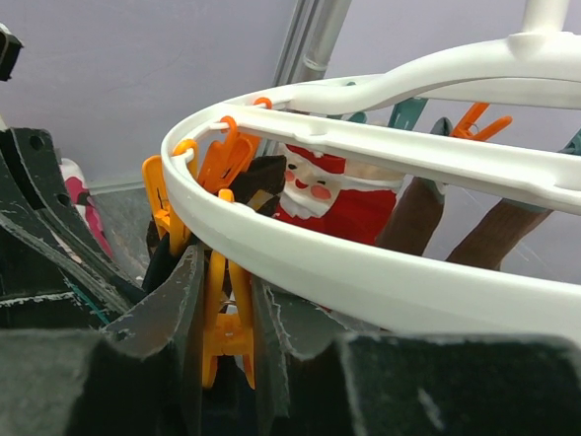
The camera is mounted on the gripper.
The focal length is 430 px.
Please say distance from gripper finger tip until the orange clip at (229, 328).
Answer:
Roughly 25 millimeters.
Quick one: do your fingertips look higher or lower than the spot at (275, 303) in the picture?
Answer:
Higher.
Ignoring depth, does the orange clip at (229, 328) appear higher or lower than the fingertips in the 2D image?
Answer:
Lower.
